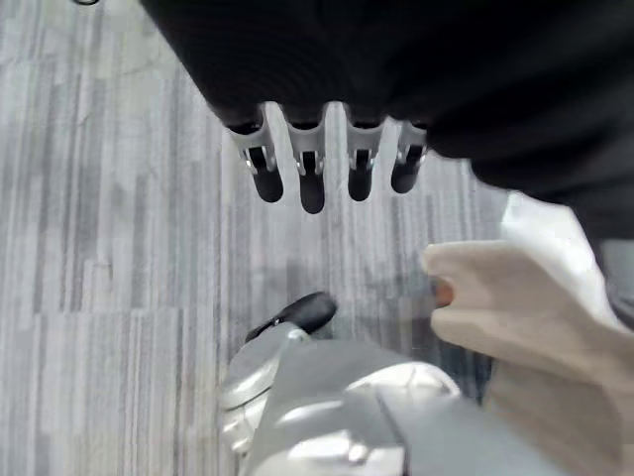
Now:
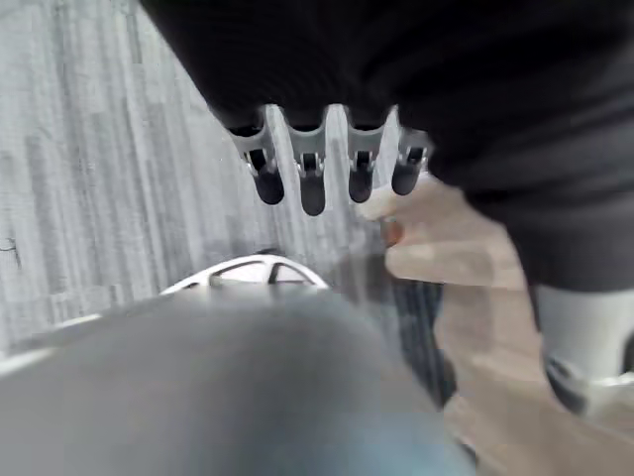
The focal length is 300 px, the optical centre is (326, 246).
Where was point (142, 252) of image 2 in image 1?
[210, 282]
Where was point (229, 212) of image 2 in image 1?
[289, 255]
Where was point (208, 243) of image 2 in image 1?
[267, 281]
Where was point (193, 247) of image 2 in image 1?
[254, 283]
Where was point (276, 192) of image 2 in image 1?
on the gripper
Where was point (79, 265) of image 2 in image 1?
[159, 287]
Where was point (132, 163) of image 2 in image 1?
[216, 204]
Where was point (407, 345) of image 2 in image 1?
hidden
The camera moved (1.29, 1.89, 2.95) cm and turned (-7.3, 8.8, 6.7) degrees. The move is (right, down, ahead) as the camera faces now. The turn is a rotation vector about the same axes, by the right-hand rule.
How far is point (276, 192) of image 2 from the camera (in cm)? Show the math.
Same point in image 1: it moves with the camera, so can't triangulate
Estimated depth ≈ 16.7 cm
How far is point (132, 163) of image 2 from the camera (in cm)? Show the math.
Same point in image 1: (216, 204)
Lens distortion: small
Corrected for the turn = (216, 204) rotated by (7.3, -8.8, -6.7) degrees = (149, 177)
Shift in x = 149 - 132 = 17 px
Pixels from centre = 149 - 326 = -177 px
Depth = (focal length * move right - pixels from centre * move ahead) / shift = (300 * 1.29 - (-177) * 2.95) / 17 = (387 - (-522.15)) / 17 = 909.15 / 17 = 53.5 cm
